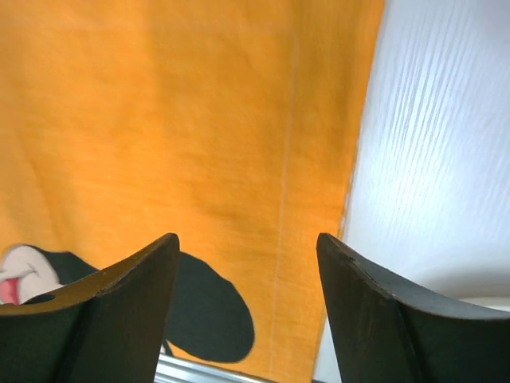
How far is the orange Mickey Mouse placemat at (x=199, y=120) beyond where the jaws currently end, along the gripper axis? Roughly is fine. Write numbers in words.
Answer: Eleven centimetres
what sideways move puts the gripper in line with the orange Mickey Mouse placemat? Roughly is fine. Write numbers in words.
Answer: Left four centimetres
